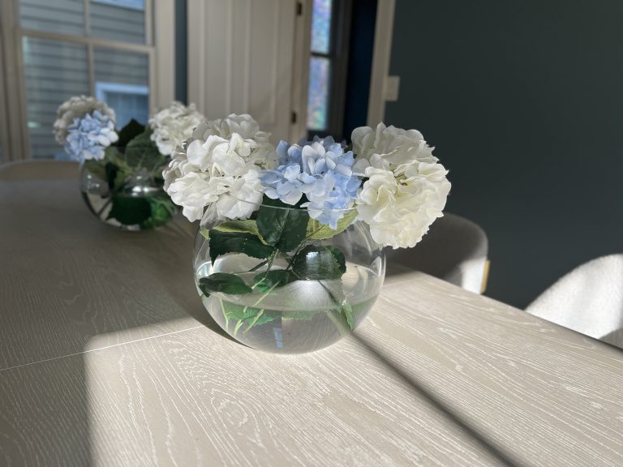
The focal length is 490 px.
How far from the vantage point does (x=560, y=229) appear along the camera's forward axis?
2.02 meters

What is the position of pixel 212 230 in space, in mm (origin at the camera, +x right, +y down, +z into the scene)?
(-110, -3, 547)

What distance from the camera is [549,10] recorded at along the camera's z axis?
2004mm

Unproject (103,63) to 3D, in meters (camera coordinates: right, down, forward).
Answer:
(-1.27, -1.04, 2.98)

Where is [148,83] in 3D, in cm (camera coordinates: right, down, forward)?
(-103, -94, 309)

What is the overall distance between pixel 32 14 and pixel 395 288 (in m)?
2.83

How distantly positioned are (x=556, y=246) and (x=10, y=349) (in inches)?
78.8

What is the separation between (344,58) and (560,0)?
3.85 m

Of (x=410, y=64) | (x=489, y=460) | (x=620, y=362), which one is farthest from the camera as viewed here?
(x=410, y=64)

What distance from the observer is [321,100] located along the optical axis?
573cm

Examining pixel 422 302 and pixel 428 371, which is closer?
pixel 428 371

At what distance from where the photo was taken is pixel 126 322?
0.66 meters

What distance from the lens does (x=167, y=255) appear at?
3.16 feet

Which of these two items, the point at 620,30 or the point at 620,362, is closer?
the point at 620,362

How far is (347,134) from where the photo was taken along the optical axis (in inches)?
228

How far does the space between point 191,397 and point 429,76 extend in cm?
236

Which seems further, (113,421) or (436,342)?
(436,342)

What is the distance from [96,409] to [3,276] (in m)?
0.46

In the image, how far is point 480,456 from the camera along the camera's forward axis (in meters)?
0.44

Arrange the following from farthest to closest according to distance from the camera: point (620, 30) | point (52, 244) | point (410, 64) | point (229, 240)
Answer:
point (410, 64) > point (620, 30) > point (52, 244) > point (229, 240)

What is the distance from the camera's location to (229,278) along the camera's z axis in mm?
552

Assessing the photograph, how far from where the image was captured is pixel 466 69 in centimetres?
234

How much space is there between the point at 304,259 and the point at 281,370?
5.4 inches
